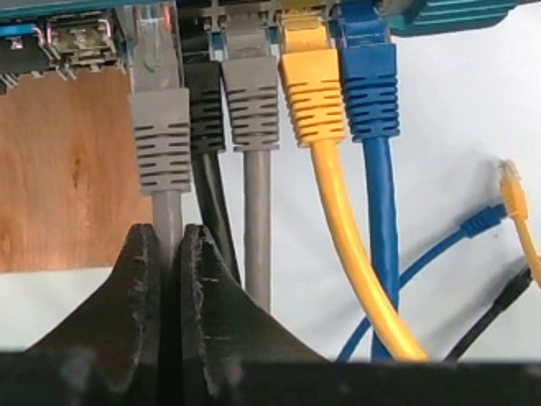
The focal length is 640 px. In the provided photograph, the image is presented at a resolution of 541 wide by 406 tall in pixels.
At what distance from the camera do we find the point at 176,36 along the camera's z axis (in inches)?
5.56

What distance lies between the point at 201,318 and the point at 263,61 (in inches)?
3.16

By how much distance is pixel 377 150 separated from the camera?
15.6 cm

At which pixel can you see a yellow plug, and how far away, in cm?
(311,81), 15.3 cm

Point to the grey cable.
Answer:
[166,207]

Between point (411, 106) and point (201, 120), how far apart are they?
0.318m

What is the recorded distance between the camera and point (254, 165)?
0.155 metres

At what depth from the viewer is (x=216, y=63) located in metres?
0.155

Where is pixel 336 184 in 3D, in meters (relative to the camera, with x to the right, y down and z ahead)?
(0.015, -0.004, 0.153)

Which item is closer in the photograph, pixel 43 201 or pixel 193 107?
pixel 193 107

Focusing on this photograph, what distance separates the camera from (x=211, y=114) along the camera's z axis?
155mm

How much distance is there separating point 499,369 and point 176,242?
0.097 meters

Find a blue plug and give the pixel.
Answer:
[364,81]

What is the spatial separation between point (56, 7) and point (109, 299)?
0.227 feet

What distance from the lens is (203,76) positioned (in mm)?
155

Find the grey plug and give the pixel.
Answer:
(153, 73)

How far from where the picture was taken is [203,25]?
0.507 ft

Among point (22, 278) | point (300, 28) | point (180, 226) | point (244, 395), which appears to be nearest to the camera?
point (244, 395)

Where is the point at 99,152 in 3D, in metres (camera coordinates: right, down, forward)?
(-0.116, -0.035, 0.426)

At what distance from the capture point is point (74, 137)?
16.72 inches

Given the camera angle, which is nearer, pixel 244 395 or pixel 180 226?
pixel 244 395
